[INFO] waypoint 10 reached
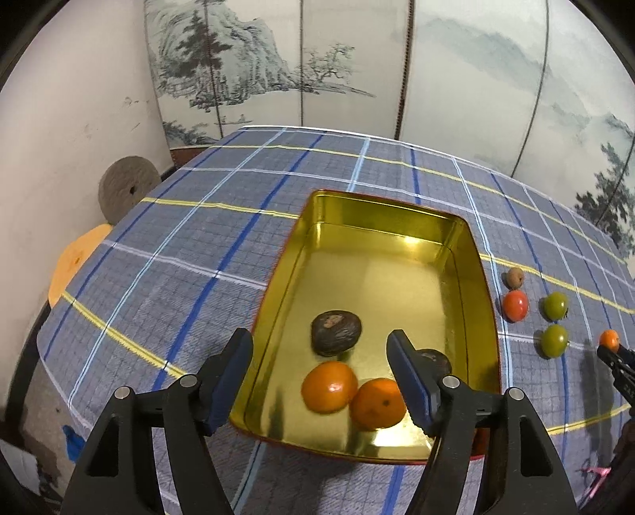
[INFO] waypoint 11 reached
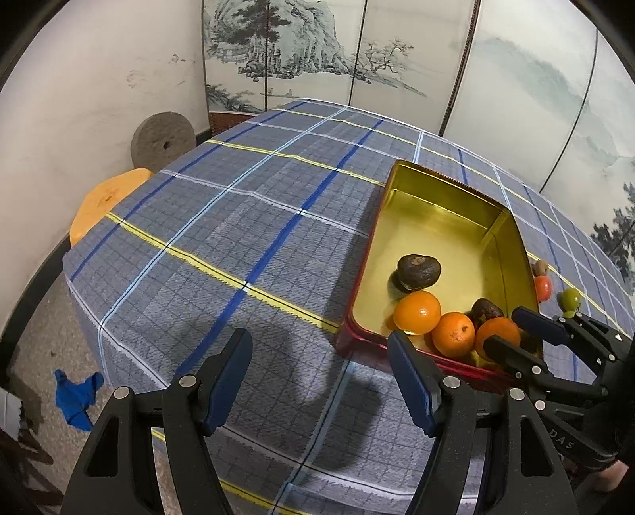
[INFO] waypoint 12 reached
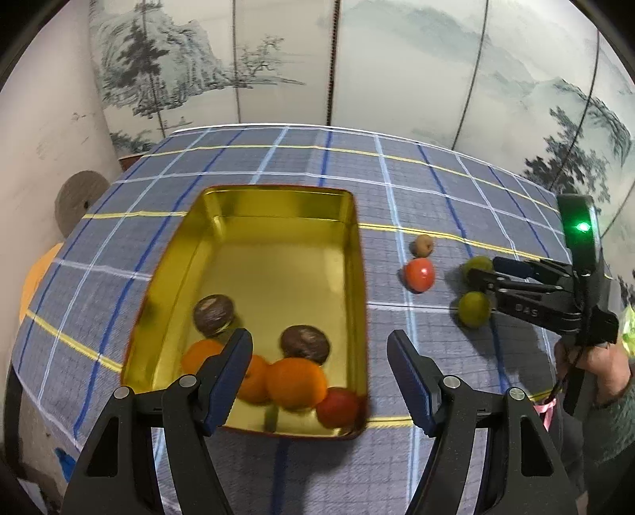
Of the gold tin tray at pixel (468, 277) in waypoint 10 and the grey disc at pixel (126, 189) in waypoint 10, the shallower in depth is the gold tin tray.
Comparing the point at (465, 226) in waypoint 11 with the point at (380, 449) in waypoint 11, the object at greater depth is the point at (465, 226) in waypoint 11.
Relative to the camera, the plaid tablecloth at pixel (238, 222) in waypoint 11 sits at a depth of 24.6 centimetres.
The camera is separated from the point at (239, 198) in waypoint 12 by 26.7 centimetres.
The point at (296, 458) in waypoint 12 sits 14.1 centimetres from the camera.
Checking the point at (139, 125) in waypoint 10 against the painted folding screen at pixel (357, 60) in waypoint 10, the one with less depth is the painted folding screen at pixel (357, 60) in waypoint 10.
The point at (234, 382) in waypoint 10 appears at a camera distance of 8.3 centimetres.
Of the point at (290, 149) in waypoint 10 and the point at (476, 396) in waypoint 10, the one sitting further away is the point at (290, 149) in waypoint 10.
